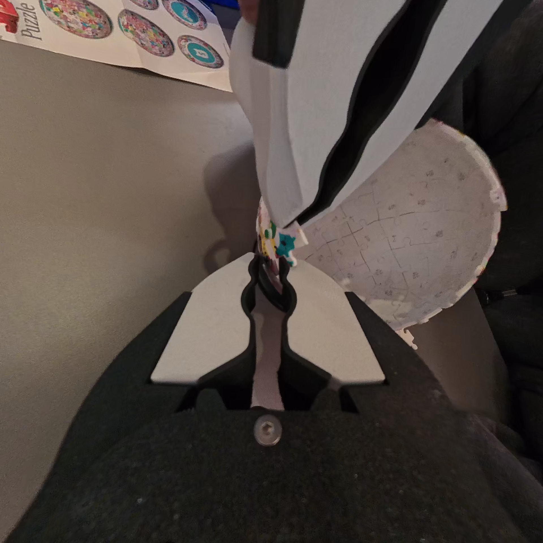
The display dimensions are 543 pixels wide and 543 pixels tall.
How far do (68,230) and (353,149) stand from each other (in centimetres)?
15.8

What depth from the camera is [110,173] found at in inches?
6.09

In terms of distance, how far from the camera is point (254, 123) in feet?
0.225

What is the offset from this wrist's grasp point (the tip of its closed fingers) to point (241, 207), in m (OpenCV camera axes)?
(-0.024, -0.046, 0.054)

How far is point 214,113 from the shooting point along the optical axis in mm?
218

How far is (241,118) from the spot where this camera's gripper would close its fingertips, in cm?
17.6

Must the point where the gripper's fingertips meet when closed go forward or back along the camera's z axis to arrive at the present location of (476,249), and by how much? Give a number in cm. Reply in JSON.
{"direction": "back", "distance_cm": 4.0}

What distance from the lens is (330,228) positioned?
0.586 ft

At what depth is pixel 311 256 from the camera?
19.1 centimetres

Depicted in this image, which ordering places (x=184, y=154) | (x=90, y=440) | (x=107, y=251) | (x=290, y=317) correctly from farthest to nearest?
1. (x=184, y=154)
2. (x=107, y=251)
3. (x=290, y=317)
4. (x=90, y=440)

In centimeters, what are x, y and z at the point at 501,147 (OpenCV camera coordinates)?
(28.3, -15.3, 28.0)

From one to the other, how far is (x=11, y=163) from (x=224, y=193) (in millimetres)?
126

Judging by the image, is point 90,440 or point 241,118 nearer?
point 90,440

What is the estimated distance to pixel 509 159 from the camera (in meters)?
0.280

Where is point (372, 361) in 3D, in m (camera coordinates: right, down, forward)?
(0.030, 0.026, 0.067)

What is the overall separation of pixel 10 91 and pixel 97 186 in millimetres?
76

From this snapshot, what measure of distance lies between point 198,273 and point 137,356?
9.6 centimetres

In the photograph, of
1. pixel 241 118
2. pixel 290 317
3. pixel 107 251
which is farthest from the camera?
pixel 241 118

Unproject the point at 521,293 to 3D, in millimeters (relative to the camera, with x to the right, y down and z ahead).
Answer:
(345, 31, 314)

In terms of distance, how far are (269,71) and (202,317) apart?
2.90 inches

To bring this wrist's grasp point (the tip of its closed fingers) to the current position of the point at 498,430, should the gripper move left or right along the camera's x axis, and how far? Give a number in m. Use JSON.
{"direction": "right", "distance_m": 0.246}

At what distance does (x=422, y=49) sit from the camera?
0.198 feet

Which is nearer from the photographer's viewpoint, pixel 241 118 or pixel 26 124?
pixel 26 124

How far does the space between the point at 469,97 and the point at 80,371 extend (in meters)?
0.439

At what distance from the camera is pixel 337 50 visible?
5.2 cm

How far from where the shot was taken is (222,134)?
0.703 feet

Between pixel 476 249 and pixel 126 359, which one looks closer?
pixel 126 359
